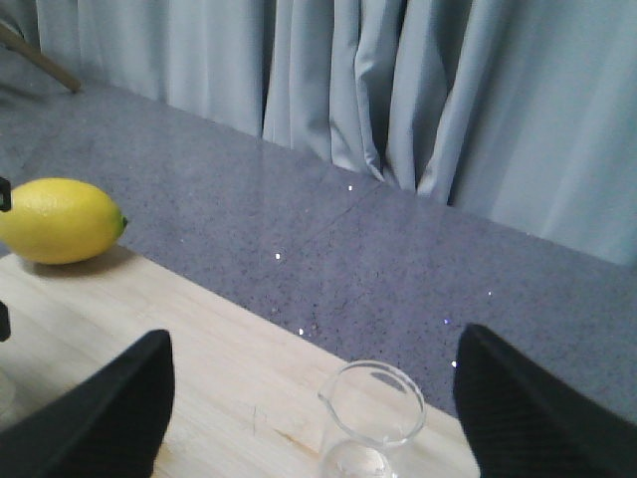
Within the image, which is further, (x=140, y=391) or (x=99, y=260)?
(x=99, y=260)

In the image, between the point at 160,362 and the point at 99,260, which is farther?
the point at 99,260

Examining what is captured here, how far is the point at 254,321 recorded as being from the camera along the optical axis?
0.358 m

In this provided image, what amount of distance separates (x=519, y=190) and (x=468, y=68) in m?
0.158

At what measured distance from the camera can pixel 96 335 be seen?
330 millimetres

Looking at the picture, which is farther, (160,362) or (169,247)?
(169,247)

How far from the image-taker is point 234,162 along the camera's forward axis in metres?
0.638

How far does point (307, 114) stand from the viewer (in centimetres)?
65.7

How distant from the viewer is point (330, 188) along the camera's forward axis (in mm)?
606

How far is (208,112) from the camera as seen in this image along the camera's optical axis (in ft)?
2.491

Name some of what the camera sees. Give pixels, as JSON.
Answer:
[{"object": "small clear glass beaker", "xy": [370, 416]}]

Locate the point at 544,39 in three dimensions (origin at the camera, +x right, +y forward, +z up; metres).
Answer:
(0.232, 0.512, 0.197)

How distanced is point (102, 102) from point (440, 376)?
662 mm

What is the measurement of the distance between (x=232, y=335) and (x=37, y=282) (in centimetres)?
15.6

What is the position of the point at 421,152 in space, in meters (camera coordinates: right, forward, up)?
(0.123, 0.604, 0.094)

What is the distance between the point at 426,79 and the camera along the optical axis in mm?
548

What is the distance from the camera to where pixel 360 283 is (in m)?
0.446

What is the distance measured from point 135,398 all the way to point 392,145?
1.810ft
